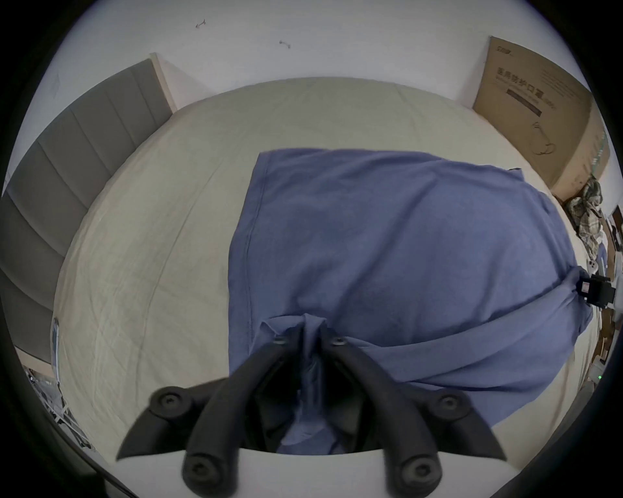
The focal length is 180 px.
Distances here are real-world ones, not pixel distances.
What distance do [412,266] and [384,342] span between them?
0.066 m

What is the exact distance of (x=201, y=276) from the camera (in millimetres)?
143

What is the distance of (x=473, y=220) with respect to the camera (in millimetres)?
151

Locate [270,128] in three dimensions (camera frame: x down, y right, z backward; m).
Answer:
(-0.207, -0.070, -0.264)

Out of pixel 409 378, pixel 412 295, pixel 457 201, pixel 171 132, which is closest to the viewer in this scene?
pixel 409 378

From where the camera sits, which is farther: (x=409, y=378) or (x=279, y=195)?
(x=279, y=195)

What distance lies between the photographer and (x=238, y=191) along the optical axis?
0.621 ft

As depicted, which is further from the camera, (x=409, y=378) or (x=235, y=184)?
(x=235, y=184)

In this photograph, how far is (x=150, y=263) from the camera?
0.501 ft

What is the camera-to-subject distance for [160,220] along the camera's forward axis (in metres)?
0.181

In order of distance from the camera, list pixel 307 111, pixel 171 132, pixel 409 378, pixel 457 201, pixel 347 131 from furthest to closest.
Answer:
pixel 171 132 → pixel 307 111 → pixel 347 131 → pixel 457 201 → pixel 409 378

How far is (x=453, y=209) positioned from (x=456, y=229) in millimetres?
27

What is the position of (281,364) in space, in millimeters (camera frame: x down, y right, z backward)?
(50, -13, -70)

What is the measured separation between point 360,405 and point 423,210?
174 mm

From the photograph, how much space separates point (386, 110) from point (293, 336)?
17.62 inches

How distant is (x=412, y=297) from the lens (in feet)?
0.417

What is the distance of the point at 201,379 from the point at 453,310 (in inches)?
8.22

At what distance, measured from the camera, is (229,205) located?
180mm

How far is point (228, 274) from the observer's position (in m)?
0.142

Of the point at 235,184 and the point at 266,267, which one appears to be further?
the point at 235,184

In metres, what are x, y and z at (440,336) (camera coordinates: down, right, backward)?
(0.068, 0.100, -0.111)

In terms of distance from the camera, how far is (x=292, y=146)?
22.6cm

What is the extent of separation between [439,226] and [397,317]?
10.1 centimetres
